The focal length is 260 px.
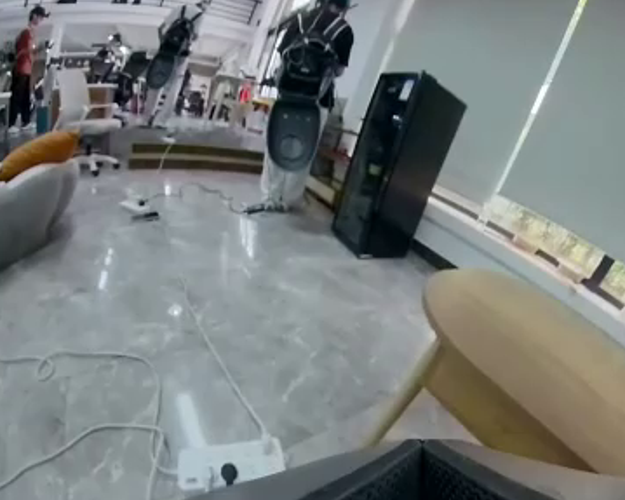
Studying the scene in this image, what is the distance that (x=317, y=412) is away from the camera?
2.029 ft

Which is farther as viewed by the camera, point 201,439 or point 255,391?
point 255,391

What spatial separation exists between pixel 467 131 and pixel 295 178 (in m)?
1.273

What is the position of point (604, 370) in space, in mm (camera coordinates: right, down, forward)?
(468, 180, 224)

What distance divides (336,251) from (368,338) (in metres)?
0.738

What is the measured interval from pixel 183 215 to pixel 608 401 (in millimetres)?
1951

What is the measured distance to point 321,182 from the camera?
2.578 m

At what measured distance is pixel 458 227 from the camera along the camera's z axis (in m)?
1.519

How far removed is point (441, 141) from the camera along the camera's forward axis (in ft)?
4.498

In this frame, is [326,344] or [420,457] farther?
[326,344]

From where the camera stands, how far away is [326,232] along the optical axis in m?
1.835

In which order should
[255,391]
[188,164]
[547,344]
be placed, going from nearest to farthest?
1. [547,344]
2. [255,391]
3. [188,164]

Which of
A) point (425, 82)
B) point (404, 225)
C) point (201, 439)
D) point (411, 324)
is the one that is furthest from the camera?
point (404, 225)

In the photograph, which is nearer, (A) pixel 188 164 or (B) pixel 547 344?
(B) pixel 547 344

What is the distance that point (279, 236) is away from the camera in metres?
1.623

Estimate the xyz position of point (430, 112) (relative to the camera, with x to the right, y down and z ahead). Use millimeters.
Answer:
(550, -745, 1261)

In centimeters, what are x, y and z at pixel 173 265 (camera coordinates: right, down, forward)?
(-58.9, 4.7, 116.4)

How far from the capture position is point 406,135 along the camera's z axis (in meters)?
1.287

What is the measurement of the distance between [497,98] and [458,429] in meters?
2.017

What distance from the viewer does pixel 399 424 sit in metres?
0.591

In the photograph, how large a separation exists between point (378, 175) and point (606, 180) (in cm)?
126.5

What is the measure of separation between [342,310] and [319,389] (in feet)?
1.321

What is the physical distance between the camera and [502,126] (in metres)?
1.435
